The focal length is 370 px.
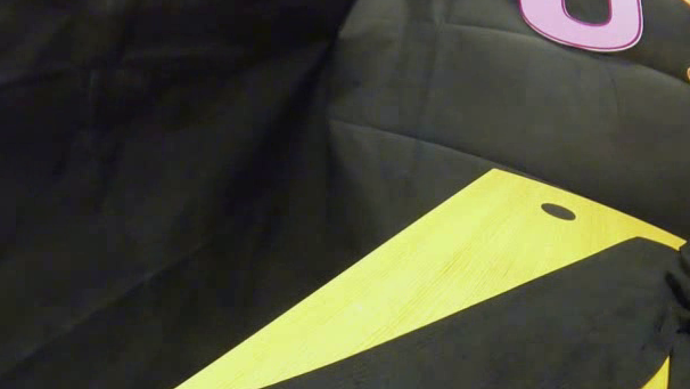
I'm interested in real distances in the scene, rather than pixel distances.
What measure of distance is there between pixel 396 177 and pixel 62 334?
0.749m

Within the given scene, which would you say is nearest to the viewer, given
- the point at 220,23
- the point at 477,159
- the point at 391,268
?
the point at 391,268

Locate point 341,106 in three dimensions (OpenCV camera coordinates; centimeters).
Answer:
(-0.9, -24.9, 87.4)

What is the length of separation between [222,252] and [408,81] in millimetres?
570

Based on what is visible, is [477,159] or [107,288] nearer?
[107,288]

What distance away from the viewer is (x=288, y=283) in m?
0.791

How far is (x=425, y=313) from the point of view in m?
0.231

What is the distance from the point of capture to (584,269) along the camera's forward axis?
0.947 feet

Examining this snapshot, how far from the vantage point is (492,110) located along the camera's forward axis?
27.75 inches

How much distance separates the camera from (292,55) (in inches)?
26.33

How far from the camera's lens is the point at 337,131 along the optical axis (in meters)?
0.895

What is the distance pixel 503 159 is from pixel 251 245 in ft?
1.793

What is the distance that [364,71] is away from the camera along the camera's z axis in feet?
2.703

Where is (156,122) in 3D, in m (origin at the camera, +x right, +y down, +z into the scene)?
(-0.246, -0.124, 0.432)

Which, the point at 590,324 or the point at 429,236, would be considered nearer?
the point at 590,324

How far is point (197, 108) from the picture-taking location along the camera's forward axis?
1.616 feet

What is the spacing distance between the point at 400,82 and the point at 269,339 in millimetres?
735

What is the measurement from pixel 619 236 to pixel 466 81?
1.581ft

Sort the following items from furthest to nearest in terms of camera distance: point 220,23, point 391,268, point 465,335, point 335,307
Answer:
point 220,23, point 391,268, point 335,307, point 465,335

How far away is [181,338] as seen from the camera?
0.486 meters

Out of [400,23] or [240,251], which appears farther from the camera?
[400,23]

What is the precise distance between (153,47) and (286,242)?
1.767ft

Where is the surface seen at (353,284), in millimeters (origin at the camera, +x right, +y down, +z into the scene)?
(6, 75, 259)
